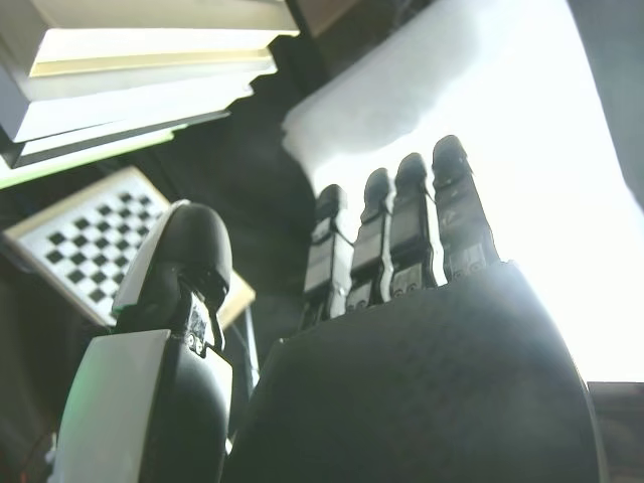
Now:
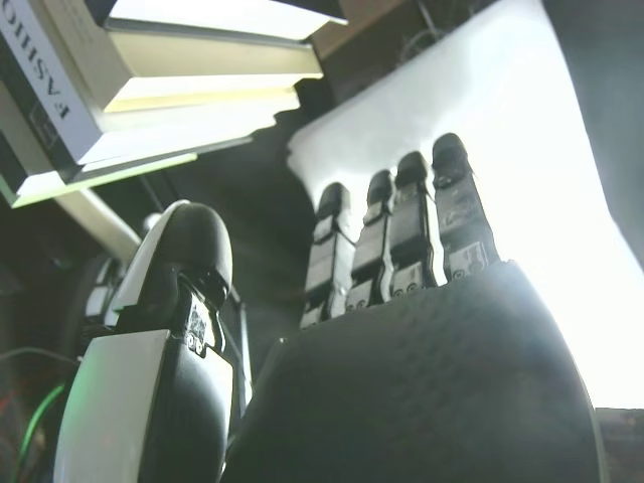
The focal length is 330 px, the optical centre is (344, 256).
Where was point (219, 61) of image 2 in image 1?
[168, 13]
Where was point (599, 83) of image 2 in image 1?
[612, 38]
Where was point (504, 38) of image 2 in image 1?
out of view
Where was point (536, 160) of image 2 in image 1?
[546, 128]
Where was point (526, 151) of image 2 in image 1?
[535, 118]
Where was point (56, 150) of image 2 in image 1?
out of view
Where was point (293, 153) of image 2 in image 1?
[288, 134]
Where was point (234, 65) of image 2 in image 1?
[188, 18]
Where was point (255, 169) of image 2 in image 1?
[252, 155]
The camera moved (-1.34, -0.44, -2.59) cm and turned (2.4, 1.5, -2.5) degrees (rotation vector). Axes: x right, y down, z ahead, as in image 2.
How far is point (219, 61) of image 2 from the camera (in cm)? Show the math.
Same point in image 1: (168, 13)
Lens distortion: small
Corrected for the turn = (168, 13) rotated by (-2.4, -1.5, 2.5) degrees = (173, 23)
Parallax in x = 173 - 219 = -46 px
Pixels from centre = 173 - 344 = -171 px
Depth = (focal length * move right - pixels from centre * move ahead) / parallax = (330 * (-1.34) - (-171) * (-2.59)) / (-46) = (-442.2 - 442.89) / (-46) = -885.09 / (-46) = 19.2 cm
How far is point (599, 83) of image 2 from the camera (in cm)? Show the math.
Same point in image 1: (612, 38)
Lens distortion: too large to triangulate
Depth ~ 52.3 cm
